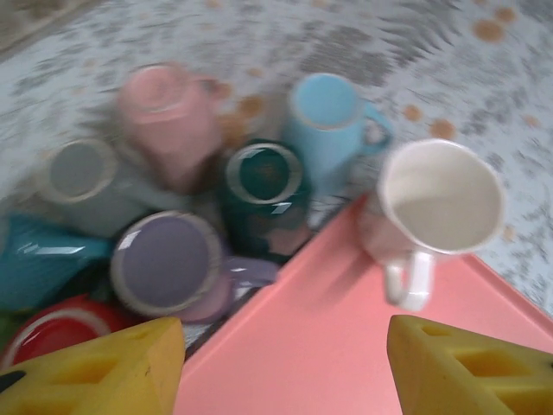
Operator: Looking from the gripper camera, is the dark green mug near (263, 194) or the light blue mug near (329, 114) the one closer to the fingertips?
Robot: dark green mug
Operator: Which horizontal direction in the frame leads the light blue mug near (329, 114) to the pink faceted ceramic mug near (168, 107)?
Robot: left
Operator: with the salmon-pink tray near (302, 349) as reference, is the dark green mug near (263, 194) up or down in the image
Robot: up
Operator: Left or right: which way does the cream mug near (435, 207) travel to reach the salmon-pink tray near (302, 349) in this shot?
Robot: left
